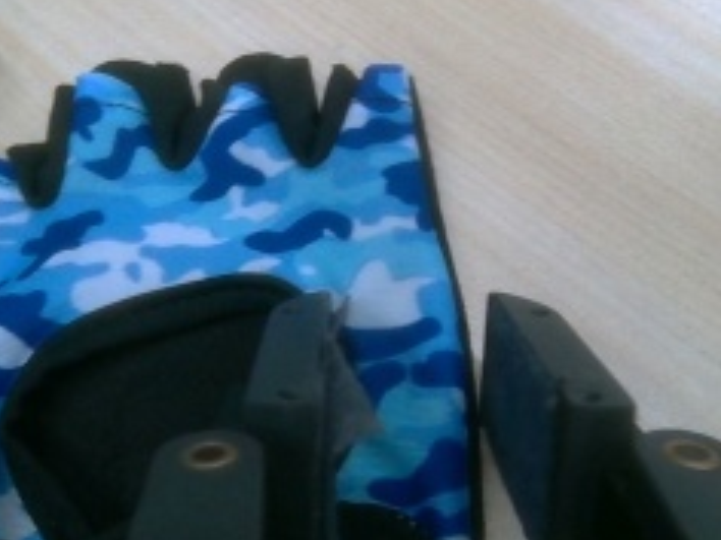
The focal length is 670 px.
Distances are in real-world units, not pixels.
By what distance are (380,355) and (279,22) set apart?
0.273 feet

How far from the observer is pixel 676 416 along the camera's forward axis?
0.371 feet

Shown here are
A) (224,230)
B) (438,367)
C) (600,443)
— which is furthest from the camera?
(224,230)

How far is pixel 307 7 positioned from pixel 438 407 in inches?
3.81

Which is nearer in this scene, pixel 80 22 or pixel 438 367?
pixel 438 367

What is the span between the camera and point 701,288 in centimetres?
12.3

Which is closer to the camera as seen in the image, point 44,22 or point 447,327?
point 447,327

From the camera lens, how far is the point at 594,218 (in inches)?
5.04

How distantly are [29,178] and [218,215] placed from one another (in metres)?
0.04

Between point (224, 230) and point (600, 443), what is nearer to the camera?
point (600, 443)

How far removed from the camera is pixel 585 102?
0.14 meters

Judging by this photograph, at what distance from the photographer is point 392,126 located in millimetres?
125

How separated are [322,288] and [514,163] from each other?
53 millimetres

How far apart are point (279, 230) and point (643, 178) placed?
72 mm

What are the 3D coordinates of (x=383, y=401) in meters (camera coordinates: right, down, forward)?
(0.003, 0.019, 0.095)

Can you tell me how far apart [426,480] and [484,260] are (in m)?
0.05

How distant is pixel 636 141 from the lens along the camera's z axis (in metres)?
0.14

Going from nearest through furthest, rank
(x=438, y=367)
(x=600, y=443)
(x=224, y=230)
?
(x=600, y=443)
(x=438, y=367)
(x=224, y=230)

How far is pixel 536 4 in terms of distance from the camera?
148mm

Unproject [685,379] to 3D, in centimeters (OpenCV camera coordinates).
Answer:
(5.7, 1.9, 11.6)

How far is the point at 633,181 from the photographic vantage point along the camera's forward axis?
0.13 metres

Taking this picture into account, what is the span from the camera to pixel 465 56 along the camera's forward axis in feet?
0.47

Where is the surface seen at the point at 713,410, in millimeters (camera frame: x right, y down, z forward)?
(61, 24, 114)
